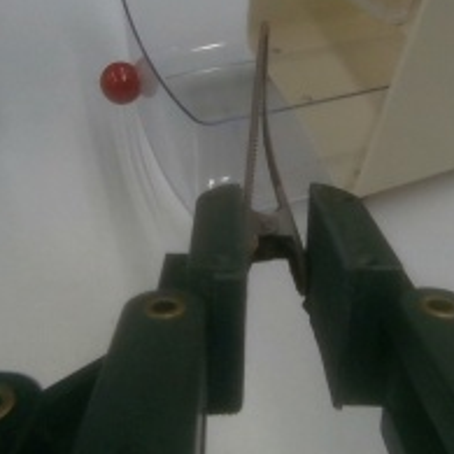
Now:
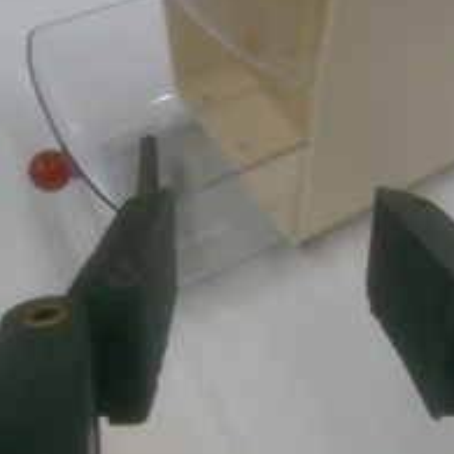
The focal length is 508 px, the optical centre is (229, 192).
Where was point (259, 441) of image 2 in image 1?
[283, 376]
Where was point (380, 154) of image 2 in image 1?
[451, 120]
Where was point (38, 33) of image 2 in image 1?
out of view
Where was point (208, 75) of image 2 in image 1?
[282, 26]
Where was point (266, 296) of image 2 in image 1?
hidden
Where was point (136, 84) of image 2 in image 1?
[211, 22]
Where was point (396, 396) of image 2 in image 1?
hidden
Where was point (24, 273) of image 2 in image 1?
[76, 183]
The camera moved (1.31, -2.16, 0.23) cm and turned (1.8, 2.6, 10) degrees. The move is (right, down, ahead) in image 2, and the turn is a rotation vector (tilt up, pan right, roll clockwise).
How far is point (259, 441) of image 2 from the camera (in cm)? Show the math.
Same point in image 1: (283, 376)
Lens distortion: small
Corrected for the turn = (283, 376) rotated by (-1.8, -2.6, -10) degrees = (293, 383)
Disparity in y = 383 - 441 = -58 px
Pixels from centre = 383 - 192 = 191 px
Depth = (focal length * move down - pixels from centre * move ahead) / disparity = (508 * (-2.16) - 191 * 0.23) / (-58) = (-1097.28 - 43.93) / (-58) = -1141.21 / (-58) = 19.7 cm
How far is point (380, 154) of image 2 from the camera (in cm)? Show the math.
Same point in image 1: (451, 120)
Lens distortion: small
Corrected for the turn = (451, 120) rotated by (-1.8, -2.6, -10) degrees = (409, 103)
Disparity in y = 103 - 154 = -51 px
Pixels from centre = 103 - 192 = -89 px
Depth = (focal length * move down - pixels from centre * move ahead) / disparity = (508 * (-2.16) - (-89) * 0.23) / (-51) = (-1097.28 - (-20.47)) / (-51) = -1076.81 / (-51) = 21.1 cm
